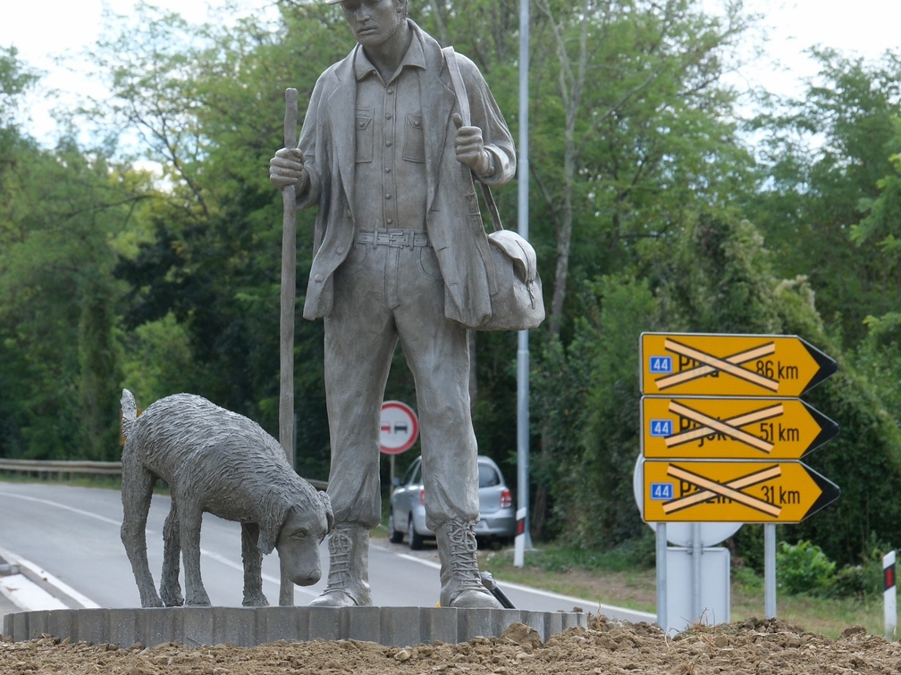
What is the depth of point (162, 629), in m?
11.814
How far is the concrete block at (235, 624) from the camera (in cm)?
1169.8
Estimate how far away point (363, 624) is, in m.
11.822
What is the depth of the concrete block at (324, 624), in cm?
1180.6
